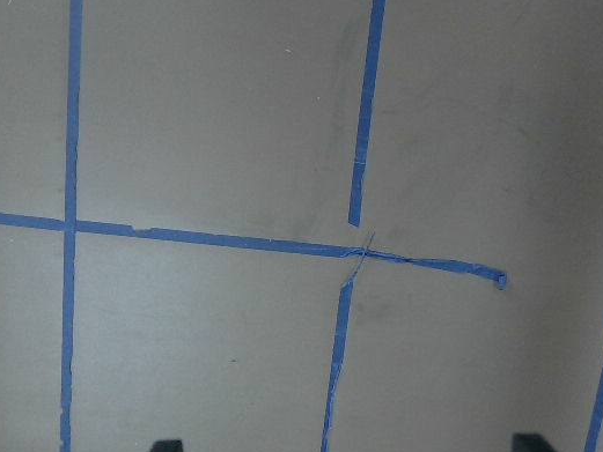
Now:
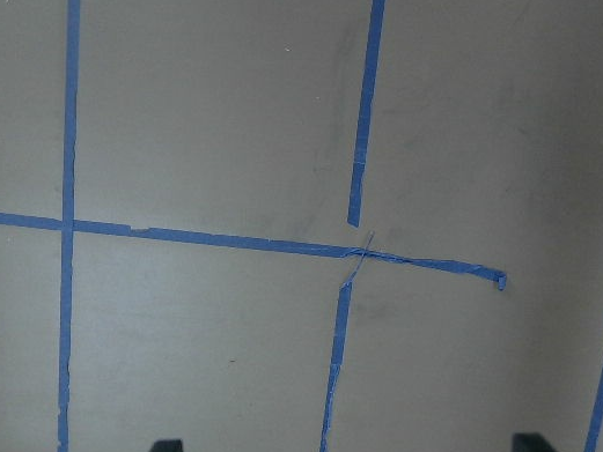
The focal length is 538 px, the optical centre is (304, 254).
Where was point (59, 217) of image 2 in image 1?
[61, 218]
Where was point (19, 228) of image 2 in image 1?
[21, 228]
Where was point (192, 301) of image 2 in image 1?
[194, 300]
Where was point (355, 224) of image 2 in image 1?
[356, 224]
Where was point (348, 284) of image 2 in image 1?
[349, 284]
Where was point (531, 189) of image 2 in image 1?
[531, 188]
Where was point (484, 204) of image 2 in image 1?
[484, 203]
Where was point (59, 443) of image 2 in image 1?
[61, 442]
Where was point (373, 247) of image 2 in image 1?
[373, 247]
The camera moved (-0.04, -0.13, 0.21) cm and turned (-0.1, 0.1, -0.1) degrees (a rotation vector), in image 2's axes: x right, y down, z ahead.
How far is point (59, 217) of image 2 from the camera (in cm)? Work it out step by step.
Same point in image 1: (61, 218)
Lens distortion: small
With the camera's turn undone = (61, 218) rotated by (0.1, -0.1, 0.1) degrees = (60, 217)
Disparity in x = 60 - 59 = 1 px, too small to triangulate
Estimated depth: about 46.7 cm
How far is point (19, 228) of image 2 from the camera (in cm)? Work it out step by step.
Same point in image 1: (21, 228)
Lens distortion: small
With the camera's turn undone = (21, 228) rotated by (0.1, -0.1, 0.1) degrees = (20, 227)
Disparity in x = 20 - 19 = 1 px, too small to triangulate
Estimated depth: about 47.0 cm
